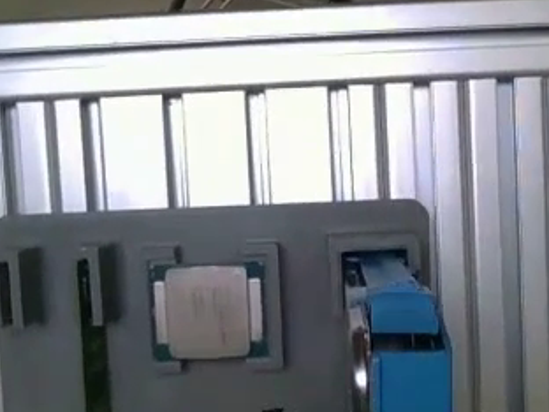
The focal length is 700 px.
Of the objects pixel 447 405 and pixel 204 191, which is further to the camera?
pixel 204 191

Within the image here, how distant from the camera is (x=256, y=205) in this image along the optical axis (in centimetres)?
33.6

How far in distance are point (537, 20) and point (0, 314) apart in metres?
0.280

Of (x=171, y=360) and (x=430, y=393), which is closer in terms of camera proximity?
(x=430, y=393)

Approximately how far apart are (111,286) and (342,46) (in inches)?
6.10

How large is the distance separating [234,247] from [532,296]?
14.4cm

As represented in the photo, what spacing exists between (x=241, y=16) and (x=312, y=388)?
0.179 meters

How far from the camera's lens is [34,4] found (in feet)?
3.918

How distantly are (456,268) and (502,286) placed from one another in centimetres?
2.4

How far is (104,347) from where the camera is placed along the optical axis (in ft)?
1.082

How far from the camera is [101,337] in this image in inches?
12.90

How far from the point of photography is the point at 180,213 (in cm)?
33.2

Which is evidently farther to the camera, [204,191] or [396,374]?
[204,191]

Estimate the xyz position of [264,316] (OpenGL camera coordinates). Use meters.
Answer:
(-0.004, -0.051, -0.321)

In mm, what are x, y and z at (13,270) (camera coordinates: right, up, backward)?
(-115, -29, -317)

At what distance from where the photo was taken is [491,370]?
1.068ft

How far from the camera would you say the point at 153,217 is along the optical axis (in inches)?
13.08

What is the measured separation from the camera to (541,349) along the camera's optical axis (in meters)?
0.324

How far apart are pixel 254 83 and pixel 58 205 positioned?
11.0cm

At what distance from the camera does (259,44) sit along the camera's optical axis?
0.336 metres

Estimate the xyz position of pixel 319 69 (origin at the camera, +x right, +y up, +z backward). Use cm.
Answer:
(2.2, 6.5, -33.3)
